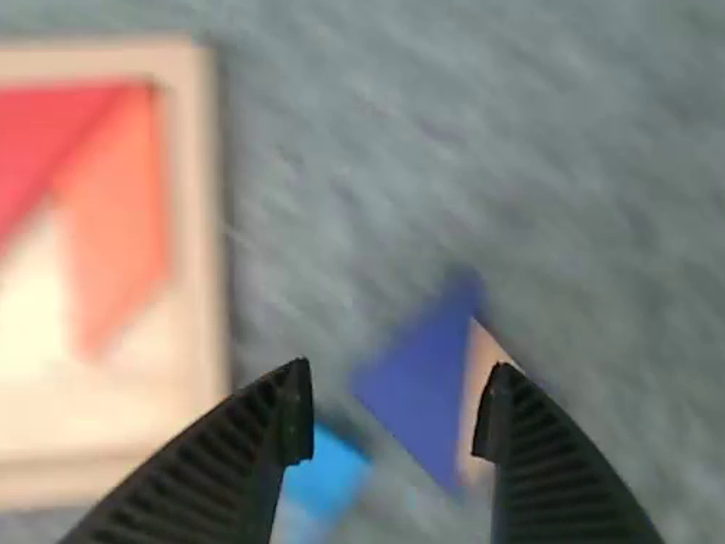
(1) Tell me how far into the scene the spot at x=425, y=243 sits, measured from the camera. Use mm. Digits only.
Solution: 183
(2) What's the range from the camera to the tray @ x=196, y=223? Use mm. Digits only.
Solution: 171
(3) I need the actual distance from the tray @ x=196, y=223 to the spot at x=312, y=471, not the on-screen one. Use mm. Digits only.
Solution: 74
(4) Depth of the dark blue triangle @ x=432, y=382 from the viewer? Use mm. Digits only.
Solution: 179
(5) How far is the spot at x=366, y=46 from me, looking through this camera? Use mm. Digits only.
Solution: 177
(6) Now find how far the spot at x=425, y=243 is from the dark blue triangle @ x=432, y=382. Use mm. Digits only.
Solution: 39
